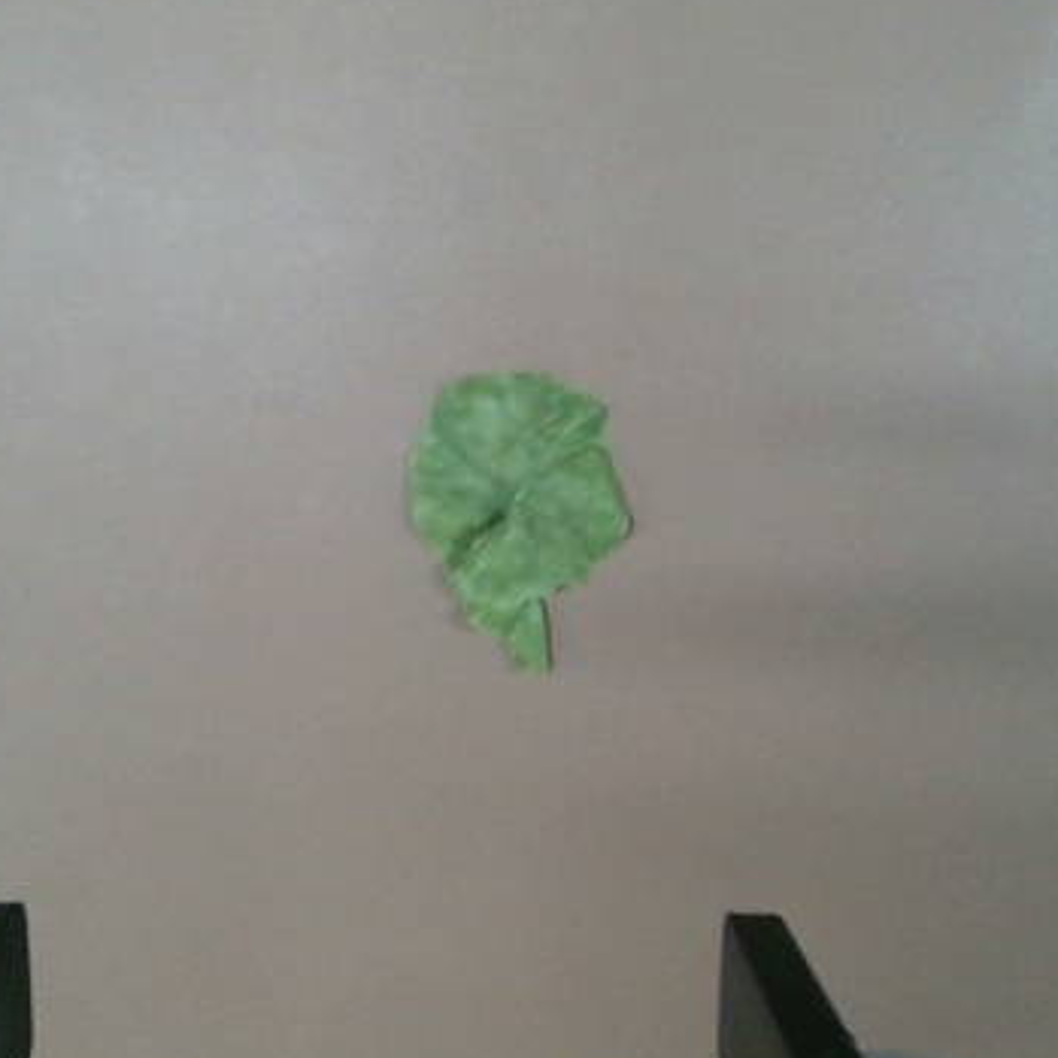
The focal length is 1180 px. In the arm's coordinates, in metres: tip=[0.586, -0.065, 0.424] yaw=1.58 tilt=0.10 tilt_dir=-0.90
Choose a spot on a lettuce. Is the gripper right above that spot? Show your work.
Lettuce: pixel (513, 504)
Spot straight below the gripper: (496, 529)
Offset right in the picture ≈ 0.009 m
Offset up in the picture ≈ 0.012 m
Picture right, in the arm's axes = (cos(yaw), sin(yaw)) = (cos(1.58), sin(1.58)) = (-0.009, 1.000)
Picture up, in the arm's axes = (-sin(yaw), cos(yaw)) = (-1.000, -0.009)
Move = offset right * picture right + offset up * picture up = 0.009 * (-0.009, 1.000) + 0.012 * (-1.000, -0.009) = (-0.012, 0.009) m
New position = tip + move = (0.586, -0.065) + (-0.012, 0.009) = (0.574, -0.056) m
Length of the move = sqrt((-0.012)^2 + 0.009^2) = 0.015 m
Lined up (within 0.02 m)? 0.015 < 0.02, so yes
